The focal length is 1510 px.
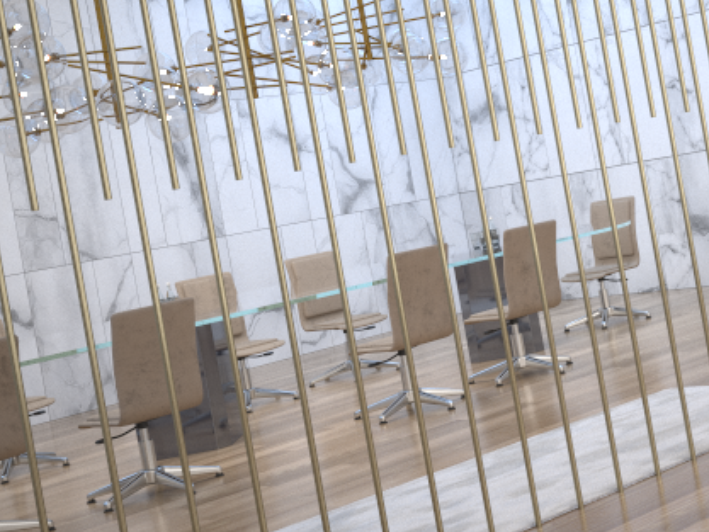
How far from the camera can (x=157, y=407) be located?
8.09 metres

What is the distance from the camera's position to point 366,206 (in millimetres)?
15332

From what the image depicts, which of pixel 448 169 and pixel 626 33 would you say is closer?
pixel 626 33

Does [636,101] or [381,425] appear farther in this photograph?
[636,101]

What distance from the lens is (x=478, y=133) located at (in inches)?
621

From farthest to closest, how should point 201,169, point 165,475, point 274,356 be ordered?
point 274,356, point 165,475, point 201,169

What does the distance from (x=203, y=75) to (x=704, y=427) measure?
399cm

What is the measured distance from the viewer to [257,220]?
47.6 ft

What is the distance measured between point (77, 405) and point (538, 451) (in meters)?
6.86

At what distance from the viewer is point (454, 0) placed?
10931 mm

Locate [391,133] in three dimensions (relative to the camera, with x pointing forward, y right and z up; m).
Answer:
(15.62, 0.39, 1.37)

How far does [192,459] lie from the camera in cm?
927

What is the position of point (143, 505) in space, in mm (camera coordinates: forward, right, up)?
(8004, -1054, -1211)

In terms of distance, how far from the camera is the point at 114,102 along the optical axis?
29.2 feet

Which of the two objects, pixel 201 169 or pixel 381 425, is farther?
pixel 381 425

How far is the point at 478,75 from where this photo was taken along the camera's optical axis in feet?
51.2

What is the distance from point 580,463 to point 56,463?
4696 millimetres

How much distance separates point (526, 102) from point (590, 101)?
359 inches

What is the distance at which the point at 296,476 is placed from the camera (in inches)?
313

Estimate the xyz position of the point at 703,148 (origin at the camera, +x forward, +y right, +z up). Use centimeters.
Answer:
(1353, 318, 107)

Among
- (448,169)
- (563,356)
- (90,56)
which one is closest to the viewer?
(563,356)

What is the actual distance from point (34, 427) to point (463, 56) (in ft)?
16.1

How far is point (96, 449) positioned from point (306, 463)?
2.76 meters
